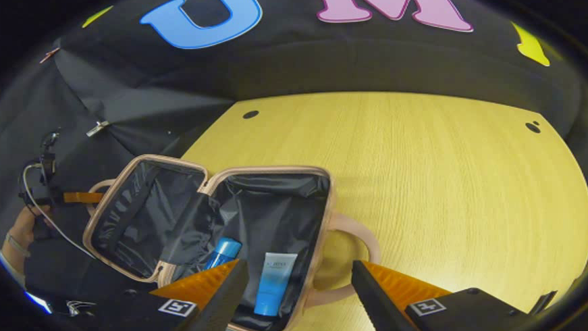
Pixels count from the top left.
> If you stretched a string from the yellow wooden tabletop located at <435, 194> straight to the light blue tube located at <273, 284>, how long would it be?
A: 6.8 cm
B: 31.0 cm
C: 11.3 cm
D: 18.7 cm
B: 31.0 cm
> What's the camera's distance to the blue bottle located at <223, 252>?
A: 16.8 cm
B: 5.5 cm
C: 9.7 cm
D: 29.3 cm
D: 29.3 cm
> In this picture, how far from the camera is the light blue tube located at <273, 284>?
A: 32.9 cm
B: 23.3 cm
B: 23.3 cm
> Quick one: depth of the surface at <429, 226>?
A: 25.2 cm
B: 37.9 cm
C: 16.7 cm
A: 25.2 cm
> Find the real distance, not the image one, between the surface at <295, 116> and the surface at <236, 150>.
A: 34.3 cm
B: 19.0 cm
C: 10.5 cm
B: 19.0 cm
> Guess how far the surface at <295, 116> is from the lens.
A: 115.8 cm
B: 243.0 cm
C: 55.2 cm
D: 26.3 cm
C: 55.2 cm
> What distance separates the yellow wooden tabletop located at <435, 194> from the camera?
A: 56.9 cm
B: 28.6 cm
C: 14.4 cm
B: 28.6 cm
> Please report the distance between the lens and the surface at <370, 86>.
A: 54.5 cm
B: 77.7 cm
A: 54.5 cm
